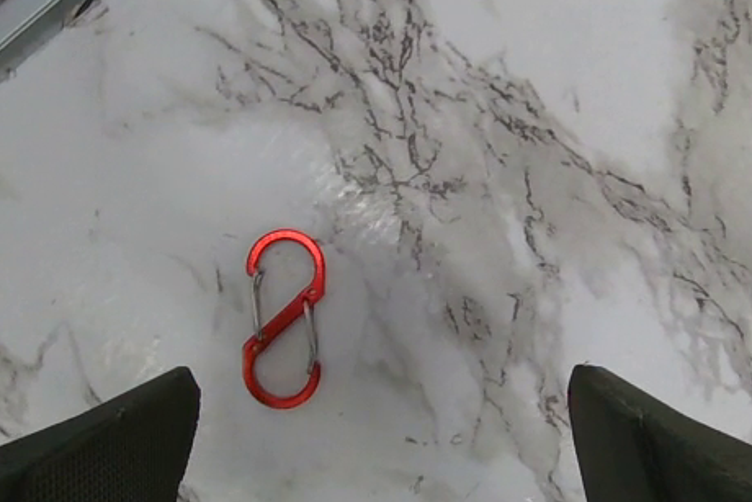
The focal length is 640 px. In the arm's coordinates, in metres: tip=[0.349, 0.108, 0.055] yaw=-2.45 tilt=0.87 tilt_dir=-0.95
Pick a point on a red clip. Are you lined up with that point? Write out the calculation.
Red clip: at (301, 308)
Spot straight below the gripper: (378, 362)
Error right in the picture ≈ -0.021 m
Error up in the picture ≈ 0.016 m
Picture right, in the arm's axes = (cos(yaw), sin(yaw)) = (cos(-2.45), sin(-2.45)) = (-0.770, -0.638)
Picture up, in the arm's axes = (-sin(yaw), cos(yaw)) = (0.638, -0.770)
Move = error right × picture right + error up × picture up = -0.021 × (-0.770, -0.638) + 0.016 × (0.638, -0.770) = (0.026, 0.001) m
Goal = tip + move = (0.349, 0.108) + (0.026, 0.001) = (0.375, 0.109) m
Distance to move = √(0.026² + 0.001²) = 0.026 m
Lined up (within 0.02 m)? 0.026 ≥ 0.02, so no
